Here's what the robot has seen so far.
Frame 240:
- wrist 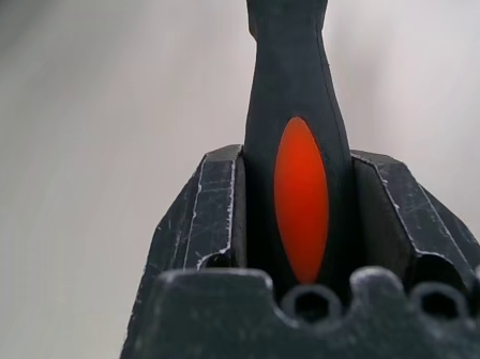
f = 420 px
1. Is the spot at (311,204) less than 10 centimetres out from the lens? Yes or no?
yes
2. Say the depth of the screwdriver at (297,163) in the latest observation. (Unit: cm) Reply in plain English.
I'd say 8 centimetres.
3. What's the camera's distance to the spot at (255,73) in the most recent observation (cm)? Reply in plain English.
It's 9 centimetres away.
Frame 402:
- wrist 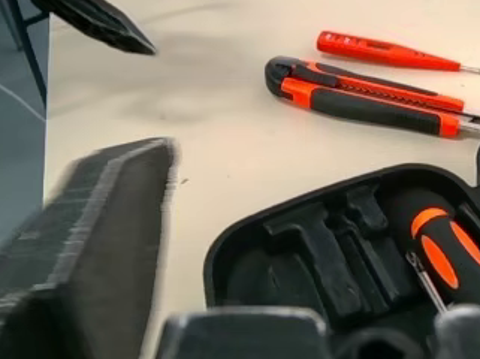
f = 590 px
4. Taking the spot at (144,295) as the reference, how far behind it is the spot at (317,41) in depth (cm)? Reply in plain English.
34 centimetres.
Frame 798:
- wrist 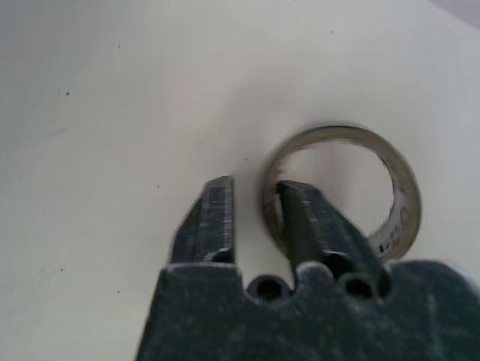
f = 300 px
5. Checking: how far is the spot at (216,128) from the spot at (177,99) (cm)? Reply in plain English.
About 2 centimetres.
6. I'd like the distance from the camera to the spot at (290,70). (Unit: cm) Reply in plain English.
The camera is 13 centimetres from the spot at (290,70).
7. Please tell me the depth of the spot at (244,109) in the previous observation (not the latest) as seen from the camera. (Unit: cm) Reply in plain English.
I'd estimate 40 centimetres.
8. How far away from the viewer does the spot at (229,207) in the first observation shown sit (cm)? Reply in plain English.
It's roughly 7 centimetres from the lens.
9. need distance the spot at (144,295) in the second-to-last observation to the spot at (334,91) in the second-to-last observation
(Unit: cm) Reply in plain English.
Best guess: 31 centimetres.
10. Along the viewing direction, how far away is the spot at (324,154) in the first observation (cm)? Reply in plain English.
Roughly 8 centimetres from the viewpoint.
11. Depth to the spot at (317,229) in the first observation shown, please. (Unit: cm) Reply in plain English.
I'd say 8 centimetres.
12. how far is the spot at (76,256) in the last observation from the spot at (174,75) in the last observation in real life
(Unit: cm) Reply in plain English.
Roughly 8 centimetres in a straight line.
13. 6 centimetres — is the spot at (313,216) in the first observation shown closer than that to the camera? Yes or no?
no
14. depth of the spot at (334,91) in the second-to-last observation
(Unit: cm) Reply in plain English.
It's 38 centimetres away.
